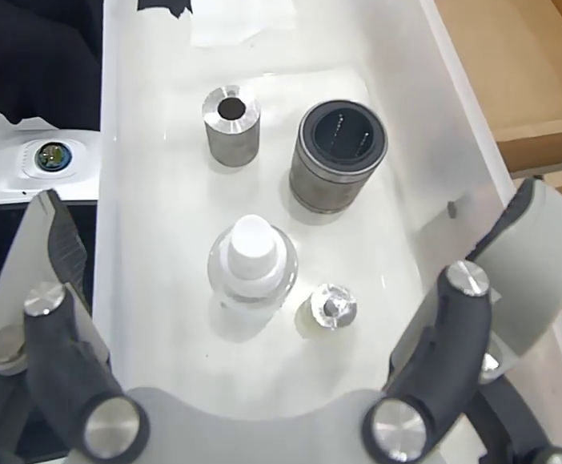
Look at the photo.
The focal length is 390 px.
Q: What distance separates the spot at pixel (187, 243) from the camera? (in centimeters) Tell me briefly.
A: From the lens, the spot at pixel (187, 243) is about 26.6 cm away.
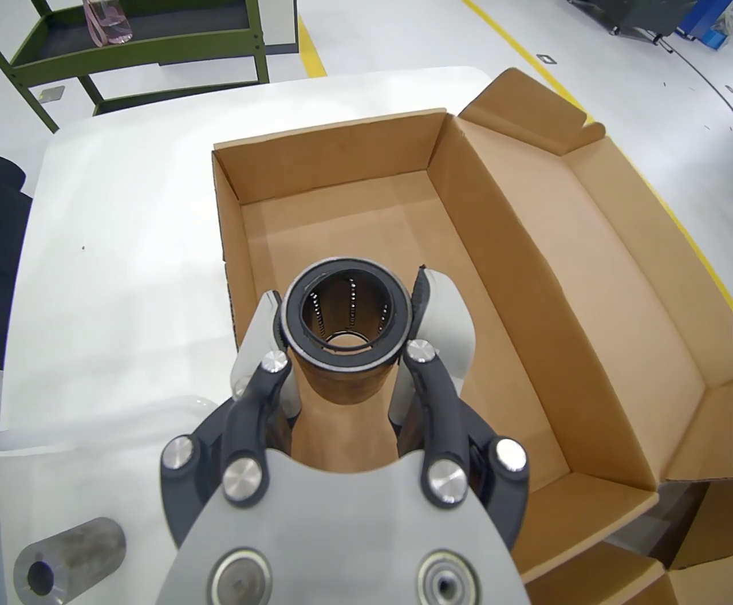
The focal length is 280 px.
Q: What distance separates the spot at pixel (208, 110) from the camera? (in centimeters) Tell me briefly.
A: From the lens, the spot at pixel (208, 110) is about 32.5 cm away.
